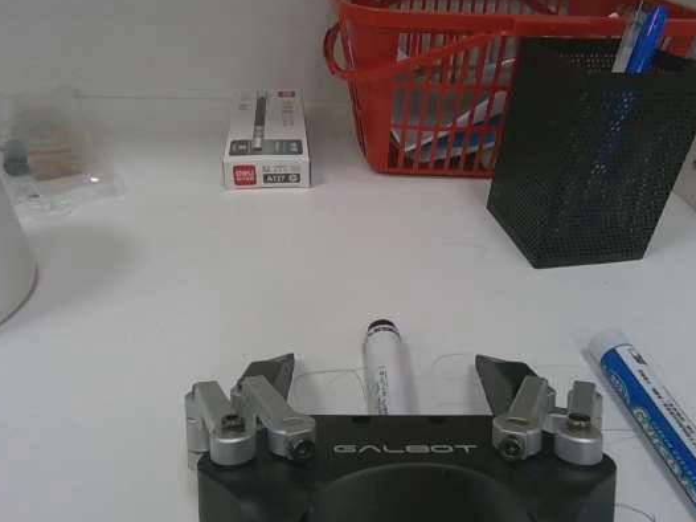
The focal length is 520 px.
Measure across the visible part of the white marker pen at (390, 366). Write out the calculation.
Physical size ≈ 2.0 cm
Opposite edges: (364, 370), (409, 364)
Apparent size = √((409 - 364)² + (370 - 364)²) = 45 px
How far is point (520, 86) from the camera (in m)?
0.29
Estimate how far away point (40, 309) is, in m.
0.25
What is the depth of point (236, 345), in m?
0.23
